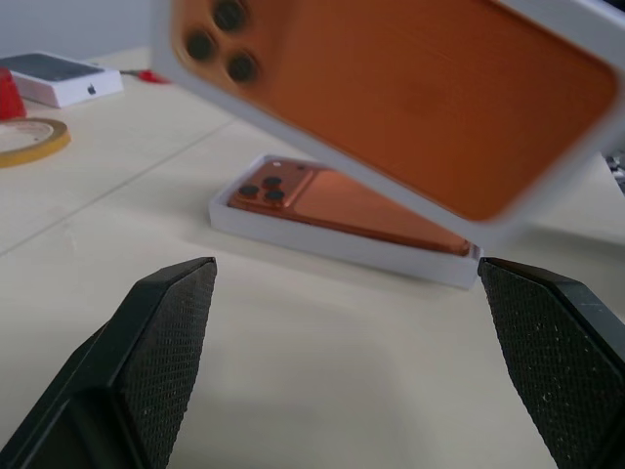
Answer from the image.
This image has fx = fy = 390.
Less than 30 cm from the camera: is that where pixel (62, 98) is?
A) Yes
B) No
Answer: B
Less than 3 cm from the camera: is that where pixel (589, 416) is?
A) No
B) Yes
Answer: A
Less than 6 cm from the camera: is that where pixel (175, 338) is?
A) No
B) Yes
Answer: A
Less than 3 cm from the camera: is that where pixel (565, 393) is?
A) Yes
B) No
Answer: B
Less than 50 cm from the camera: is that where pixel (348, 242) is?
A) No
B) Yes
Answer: B
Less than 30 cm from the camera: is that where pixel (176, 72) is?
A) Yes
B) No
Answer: A
